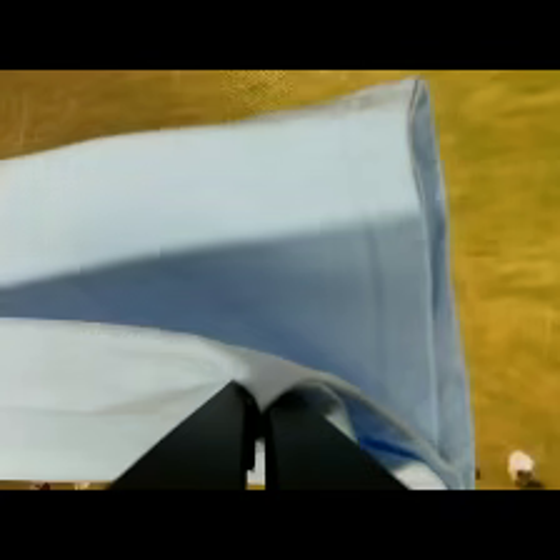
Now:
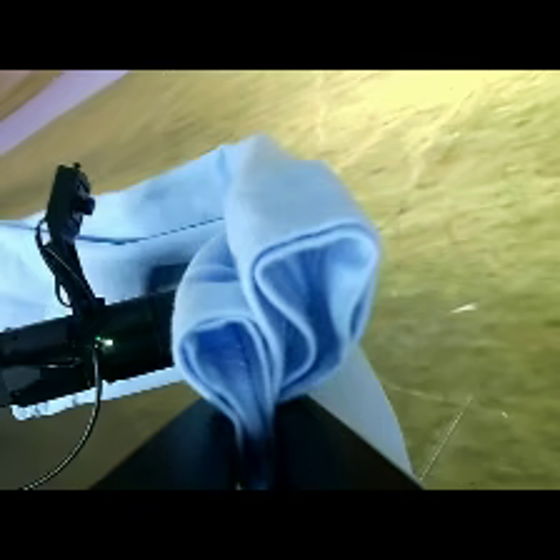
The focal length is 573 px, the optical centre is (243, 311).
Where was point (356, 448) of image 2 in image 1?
on the gripper
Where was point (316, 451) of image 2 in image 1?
on the gripper
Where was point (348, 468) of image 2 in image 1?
on the gripper
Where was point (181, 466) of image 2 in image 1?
on the gripper
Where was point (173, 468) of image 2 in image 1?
on the gripper
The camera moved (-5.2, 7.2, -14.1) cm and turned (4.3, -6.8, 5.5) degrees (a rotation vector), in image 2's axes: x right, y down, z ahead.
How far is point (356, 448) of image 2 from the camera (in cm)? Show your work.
Same point in image 1: it moves with the camera, so can't triangulate
Estimated depth ≈ 11.6 cm
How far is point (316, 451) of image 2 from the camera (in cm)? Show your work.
Same point in image 1: it moves with the camera, so can't triangulate
Estimated depth ≈ 11.4 cm
